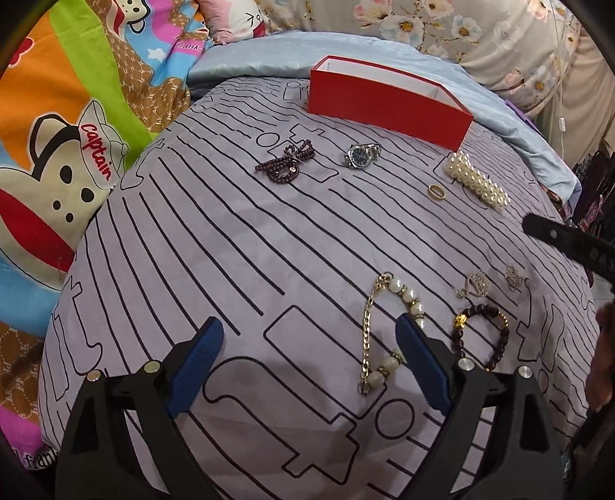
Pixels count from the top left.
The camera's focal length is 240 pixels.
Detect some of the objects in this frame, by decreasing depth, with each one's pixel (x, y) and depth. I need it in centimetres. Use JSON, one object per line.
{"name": "red box", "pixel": [388, 98], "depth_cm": 24.6}
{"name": "silver wristwatch", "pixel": [358, 156], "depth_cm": 22.5}
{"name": "pearl hair clip", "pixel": [459, 167], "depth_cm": 22.4}
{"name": "gold ring", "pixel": [436, 192], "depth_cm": 21.9}
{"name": "dark brown bead bracelet", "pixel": [285, 169], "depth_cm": 21.4}
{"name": "dark brown bead bracelet", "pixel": [488, 311], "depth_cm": 14.1}
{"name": "pearl chain bracelet", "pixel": [370, 380], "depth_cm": 11.5}

